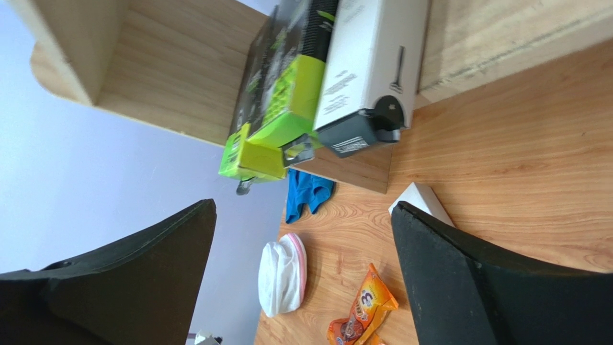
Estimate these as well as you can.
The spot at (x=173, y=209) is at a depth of 79.4cm.
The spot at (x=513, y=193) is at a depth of 32.2cm.
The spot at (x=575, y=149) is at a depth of 28.3cm.
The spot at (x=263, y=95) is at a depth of 28.5cm.
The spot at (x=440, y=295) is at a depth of 9.5cm.
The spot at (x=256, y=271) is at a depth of 87.5cm.
